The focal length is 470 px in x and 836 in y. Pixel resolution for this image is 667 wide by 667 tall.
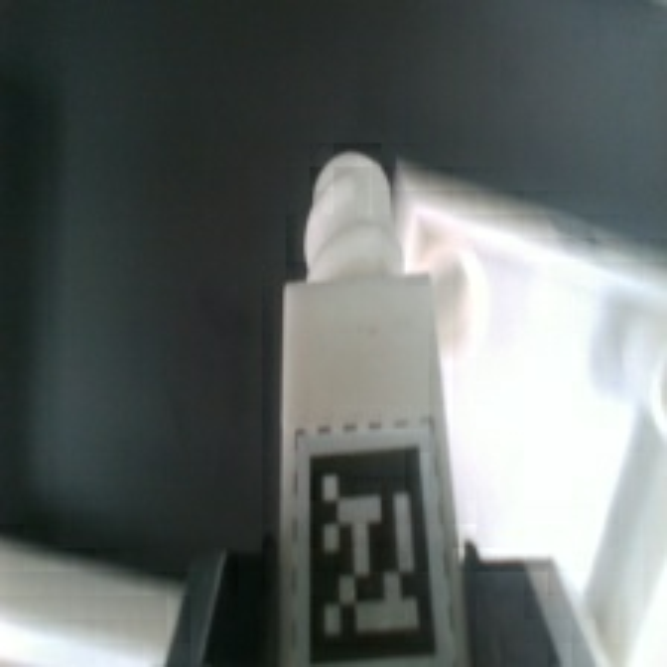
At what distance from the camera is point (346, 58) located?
0.694 feet

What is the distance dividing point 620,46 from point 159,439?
0.249 m

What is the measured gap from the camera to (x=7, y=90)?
0.694 feet

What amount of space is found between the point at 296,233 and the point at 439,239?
69mm

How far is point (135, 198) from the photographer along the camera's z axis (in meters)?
0.223

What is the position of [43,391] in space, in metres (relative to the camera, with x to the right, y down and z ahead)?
(-0.152, 0.018, 0.243)

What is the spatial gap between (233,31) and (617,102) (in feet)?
0.579

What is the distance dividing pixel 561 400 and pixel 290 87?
16.6 cm

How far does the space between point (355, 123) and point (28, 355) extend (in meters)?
0.177

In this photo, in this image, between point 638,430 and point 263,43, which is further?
point 638,430

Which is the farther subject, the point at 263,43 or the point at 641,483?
the point at 641,483

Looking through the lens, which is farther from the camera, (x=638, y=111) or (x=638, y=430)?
(x=638, y=430)

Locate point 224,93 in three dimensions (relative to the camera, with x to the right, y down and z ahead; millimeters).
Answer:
(-52, -60, 214)

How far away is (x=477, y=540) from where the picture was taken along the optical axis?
26.6 cm

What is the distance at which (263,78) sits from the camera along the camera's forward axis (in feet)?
0.699

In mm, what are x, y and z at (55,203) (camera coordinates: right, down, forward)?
(-134, -33, 223)

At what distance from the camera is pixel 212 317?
9.30 inches

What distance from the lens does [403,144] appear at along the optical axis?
0.722 ft

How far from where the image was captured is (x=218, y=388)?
0.245 m

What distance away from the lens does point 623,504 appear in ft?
0.861

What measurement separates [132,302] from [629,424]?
261 mm
